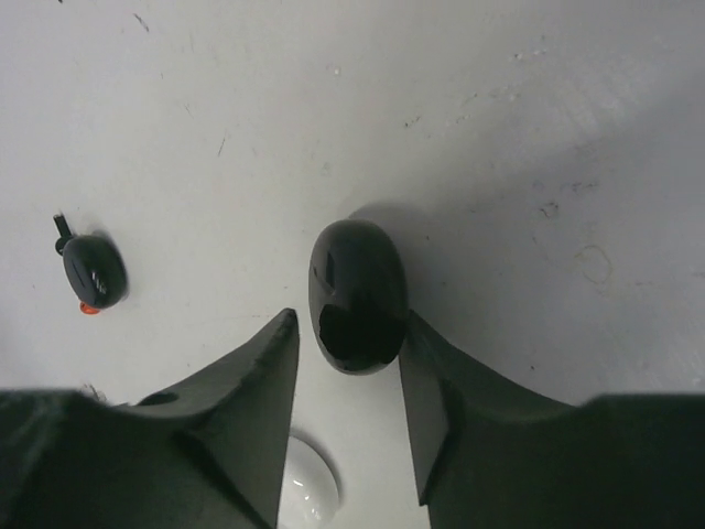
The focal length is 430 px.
Guess how far point (57, 98) is from the lens.
about 26.0cm
Guess how far point (389, 273) is from the lens.
about 11.7cm
What's nearer the camera in this picture, point (299, 186) or point (490, 235)?
point (490, 235)
depth of point (120, 194)
about 24.9cm
Which of the two, point (384, 354) or point (679, 213), is further from the camera?
point (384, 354)
Please determine how far apart point (679, 213) and point (57, 98) are.
about 31.7cm
